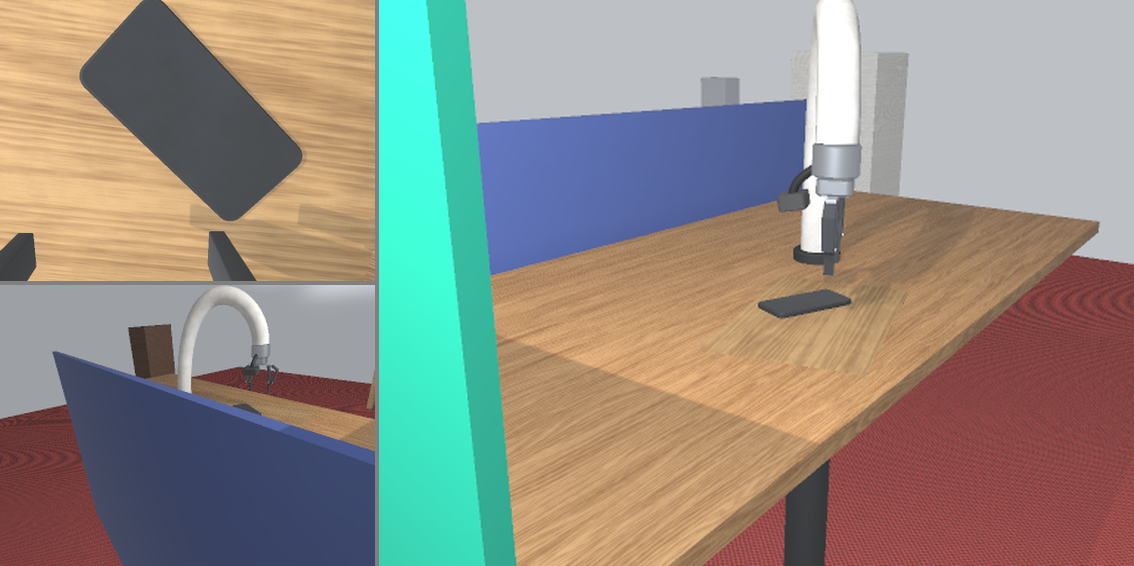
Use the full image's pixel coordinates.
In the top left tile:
need distance pixel <365, 175> to the phone seen at <189, 111>
Roughly is fine. Don't use digits. One hundred thirty millimetres.
need distance pixel <304, 224> to pixel <88, 230>
Roughly is fine. Don't use digits. One hundred fifty-two millimetres.
need distance pixel <116, 194> to pixel <22, 84>
Roughly is fine. Don't use digits. Ninety-four millimetres.
need distance pixel <66, 142> to pixel <157, 146>
Roughly is fine. Don't use digits. Sixty-one millimetres.
Is it the case that pixel <304, 224> is closer to the camera than pixel <116, 194>? Return a boolean. False
